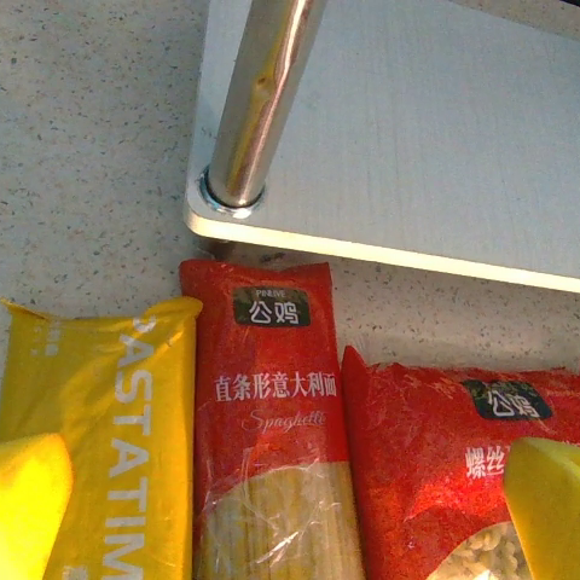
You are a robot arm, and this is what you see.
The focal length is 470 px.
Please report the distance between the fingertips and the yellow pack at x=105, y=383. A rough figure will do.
14 centimeters.
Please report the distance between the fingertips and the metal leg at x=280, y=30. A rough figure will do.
12 centimeters.
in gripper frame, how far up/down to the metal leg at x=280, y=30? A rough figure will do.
Up: 8 centimeters.
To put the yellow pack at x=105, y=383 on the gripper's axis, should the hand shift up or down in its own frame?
Down.
